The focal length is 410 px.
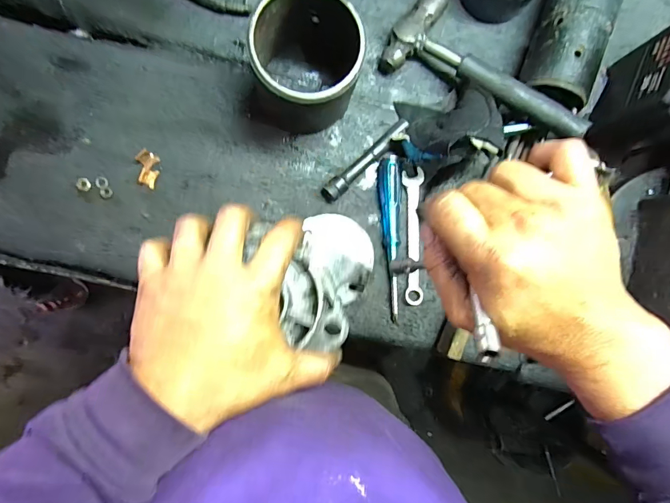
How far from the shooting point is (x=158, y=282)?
262mm

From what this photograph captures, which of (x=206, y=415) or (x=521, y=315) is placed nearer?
(x=521, y=315)

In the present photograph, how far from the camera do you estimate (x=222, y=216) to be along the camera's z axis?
27.5 cm

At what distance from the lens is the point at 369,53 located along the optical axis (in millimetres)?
509

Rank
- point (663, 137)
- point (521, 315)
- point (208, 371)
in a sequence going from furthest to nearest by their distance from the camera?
point (663, 137)
point (208, 371)
point (521, 315)

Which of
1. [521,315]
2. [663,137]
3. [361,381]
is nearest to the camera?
[521,315]

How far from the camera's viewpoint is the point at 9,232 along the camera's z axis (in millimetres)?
474

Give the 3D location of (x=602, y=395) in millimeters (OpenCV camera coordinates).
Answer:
(147, 79, 228)

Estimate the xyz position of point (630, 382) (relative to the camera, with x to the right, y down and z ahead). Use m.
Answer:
(0.158, 0.070, 0.221)

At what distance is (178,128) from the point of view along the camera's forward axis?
0.50m

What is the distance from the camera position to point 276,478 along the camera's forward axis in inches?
8.84

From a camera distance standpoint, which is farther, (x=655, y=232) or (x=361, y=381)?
(x=361, y=381)

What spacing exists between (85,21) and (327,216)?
1.327 feet

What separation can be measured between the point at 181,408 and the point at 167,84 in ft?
1.31

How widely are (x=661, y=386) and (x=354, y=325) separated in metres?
0.33

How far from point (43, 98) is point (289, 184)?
298mm

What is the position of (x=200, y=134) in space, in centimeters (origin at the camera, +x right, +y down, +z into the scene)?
(-16.2, -14.2, 49.9)

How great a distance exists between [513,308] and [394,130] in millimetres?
333

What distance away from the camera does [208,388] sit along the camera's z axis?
0.24 metres

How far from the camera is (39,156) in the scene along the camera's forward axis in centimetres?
48.2

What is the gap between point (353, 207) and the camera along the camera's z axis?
515mm

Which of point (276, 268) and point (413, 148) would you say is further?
point (413, 148)

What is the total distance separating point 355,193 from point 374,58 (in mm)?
167
